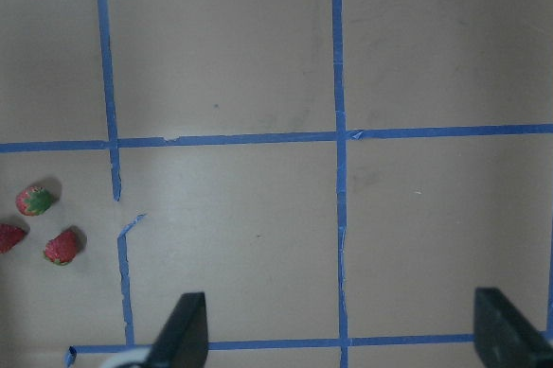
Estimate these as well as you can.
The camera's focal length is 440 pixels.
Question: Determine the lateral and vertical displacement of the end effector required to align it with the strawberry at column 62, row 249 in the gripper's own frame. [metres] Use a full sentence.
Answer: The sideways and vertical offset from the gripper's axis to the strawberry at column 62, row 249 is 0.270 meters to the left and 0.085 meters down.

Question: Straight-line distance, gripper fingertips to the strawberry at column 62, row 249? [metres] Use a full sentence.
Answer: Measured from the fingertips, the strawberry at column 62, row 249 is 0.404 meters away.

